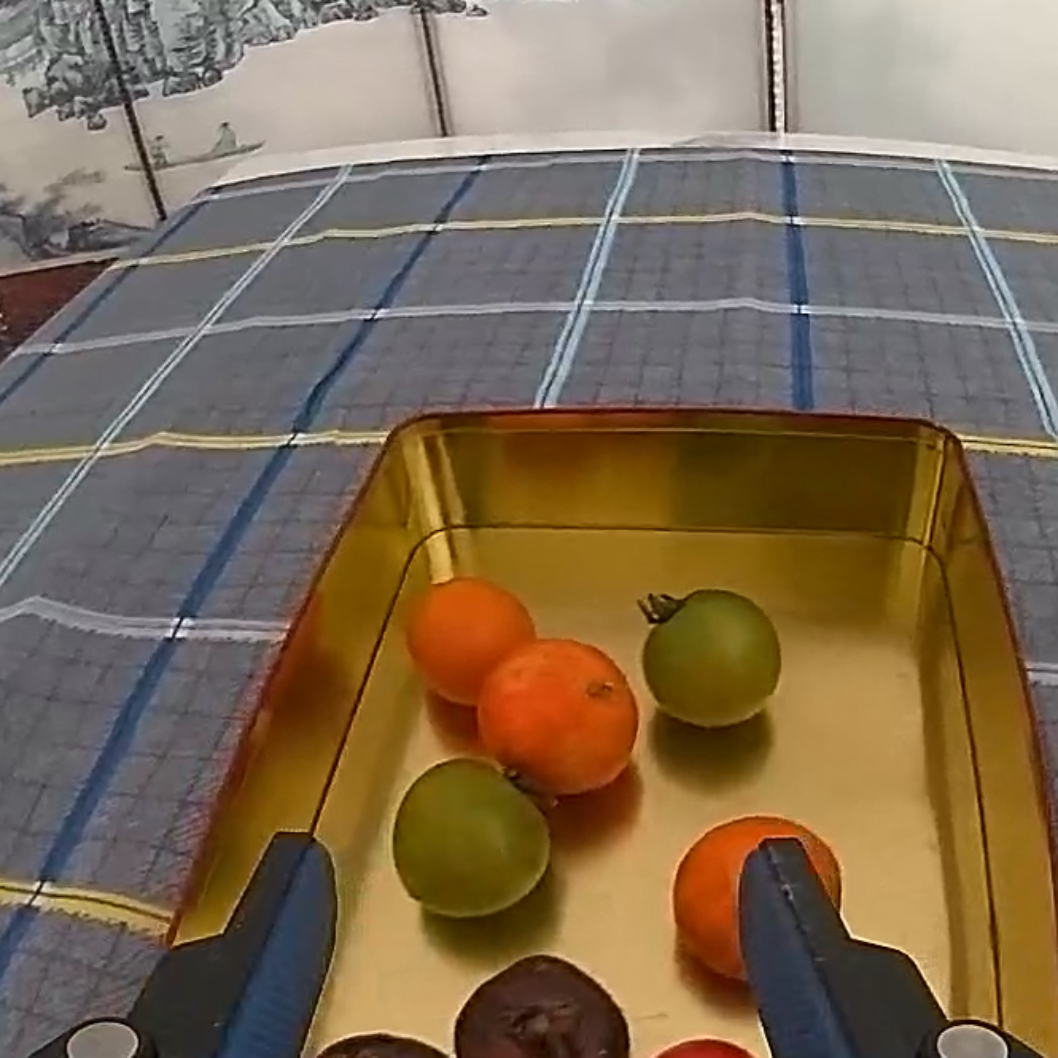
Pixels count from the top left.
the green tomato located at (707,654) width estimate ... 0.036 metres
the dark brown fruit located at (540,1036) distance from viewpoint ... 0.184 metres
